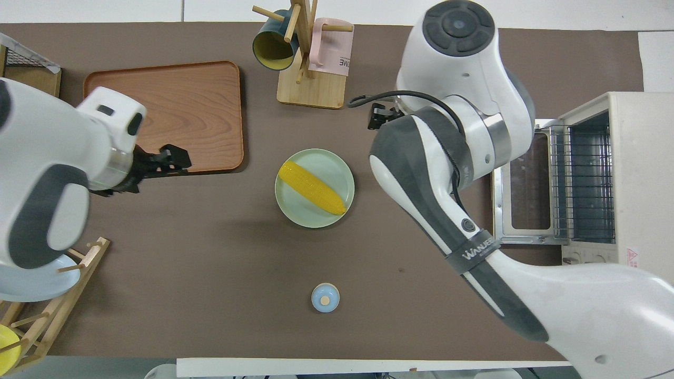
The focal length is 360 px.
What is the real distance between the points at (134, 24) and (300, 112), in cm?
46.6
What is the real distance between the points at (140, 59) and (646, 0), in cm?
125.3
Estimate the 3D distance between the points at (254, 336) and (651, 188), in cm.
84.5
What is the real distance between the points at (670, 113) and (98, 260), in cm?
120.5
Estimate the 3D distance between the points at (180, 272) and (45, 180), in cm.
53.1
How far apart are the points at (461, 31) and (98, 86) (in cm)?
88.3
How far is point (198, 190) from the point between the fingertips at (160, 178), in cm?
20.3
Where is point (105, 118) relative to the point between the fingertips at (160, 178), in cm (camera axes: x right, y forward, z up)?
2.5, -19.4, 6.9
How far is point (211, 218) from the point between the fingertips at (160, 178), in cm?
22.0
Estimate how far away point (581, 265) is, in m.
0.329
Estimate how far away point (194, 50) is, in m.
0.880
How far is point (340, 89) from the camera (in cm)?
86.3
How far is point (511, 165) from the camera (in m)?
0.832
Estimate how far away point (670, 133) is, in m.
0.658
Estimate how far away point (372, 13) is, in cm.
89.0
